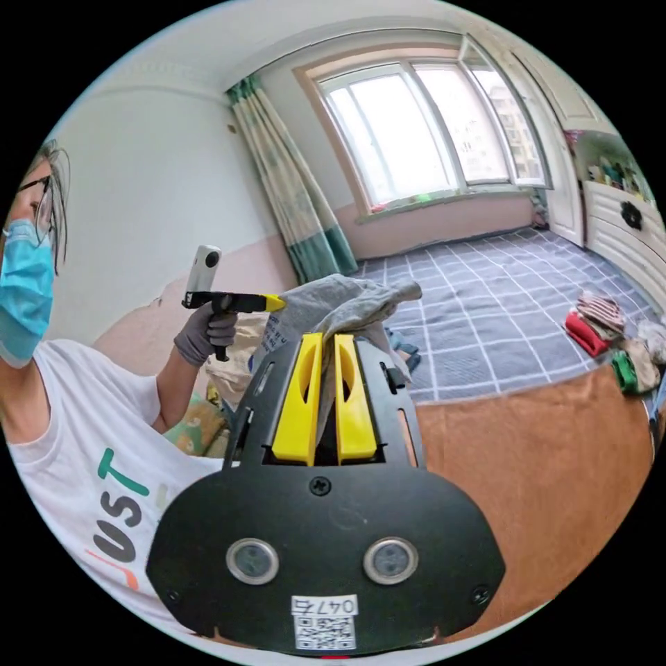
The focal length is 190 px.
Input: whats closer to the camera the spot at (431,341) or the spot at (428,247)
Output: the spot at (431,341)
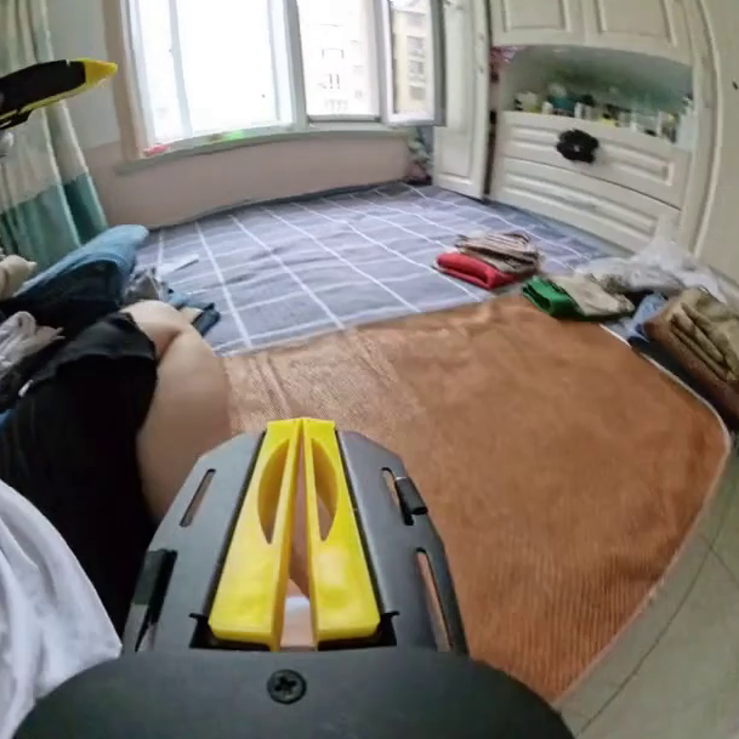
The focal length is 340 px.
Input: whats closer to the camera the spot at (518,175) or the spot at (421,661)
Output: the spot at (421,661)
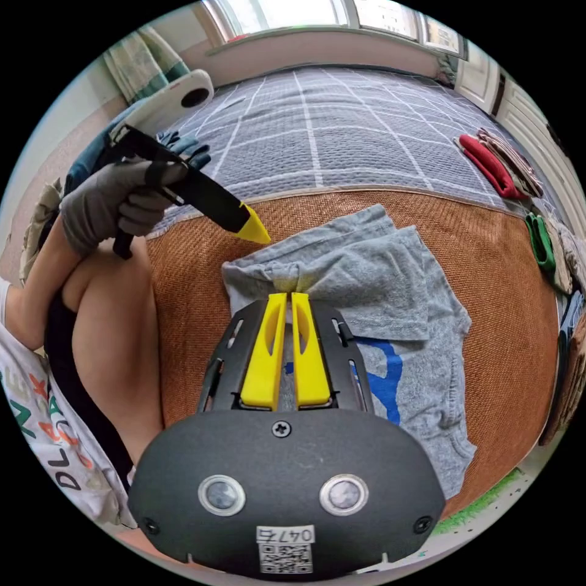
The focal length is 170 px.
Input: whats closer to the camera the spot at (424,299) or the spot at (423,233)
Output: the spot at (424,299)
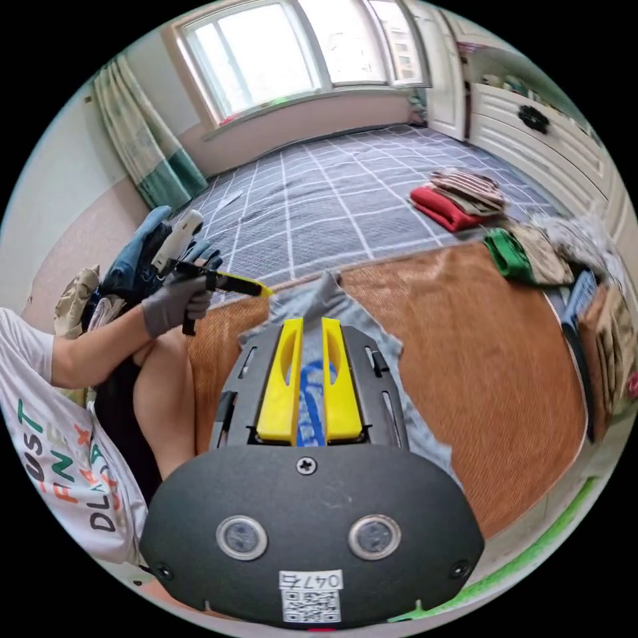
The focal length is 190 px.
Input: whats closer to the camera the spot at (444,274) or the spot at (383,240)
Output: the spot at (444,274)
